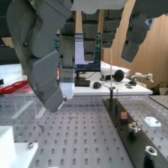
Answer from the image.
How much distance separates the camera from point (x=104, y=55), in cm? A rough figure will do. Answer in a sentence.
Along the camera's viewing axis, point (x=104, y=55) is 221 centimetres out.

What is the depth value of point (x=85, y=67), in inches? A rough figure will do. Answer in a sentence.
Along the camera's viewing axis, point (x=85, y=67) is 46 inches out.

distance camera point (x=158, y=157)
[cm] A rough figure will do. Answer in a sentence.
Point (x=158, y=157) appears at a camera distance of 21 centimetres.

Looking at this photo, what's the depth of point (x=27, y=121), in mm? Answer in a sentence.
The range from the camera to point (x=27, y=121) is 328 millimetres.

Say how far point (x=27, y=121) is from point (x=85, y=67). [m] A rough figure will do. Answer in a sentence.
Measured point to point, point (x=27, y=121) and point (x=85, y=67) are 0.88 metres apart.

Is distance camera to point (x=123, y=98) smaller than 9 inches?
no

